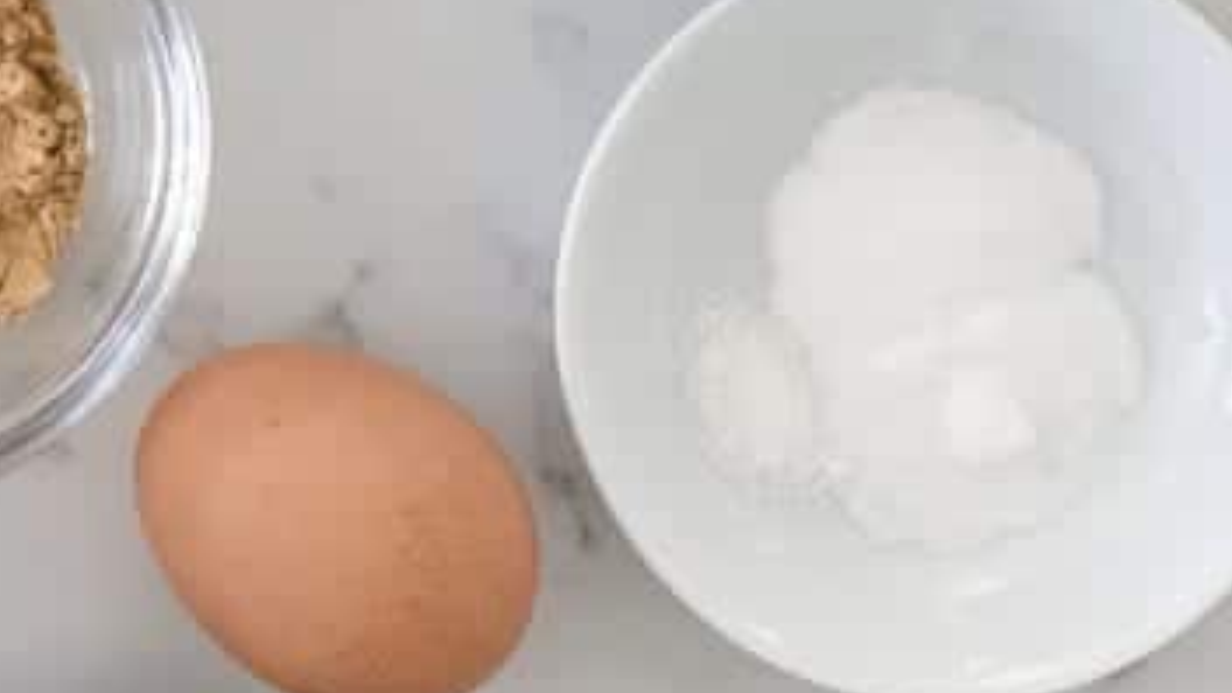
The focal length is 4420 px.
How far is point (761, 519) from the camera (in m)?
0.611
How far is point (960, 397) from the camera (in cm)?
60.5
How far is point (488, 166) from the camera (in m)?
0.621
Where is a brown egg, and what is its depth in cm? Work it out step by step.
Pixel: (337, 526)
Edges: (159, 400), (512, 652)
Size in pixels = √((512 - 159)² + (652 - 400)²) = 434 px
True size ≈ 5.7 cm
Depth = focal length × true size / size in pixels = 4420 × 5.7 / 434 = 58.1 cm
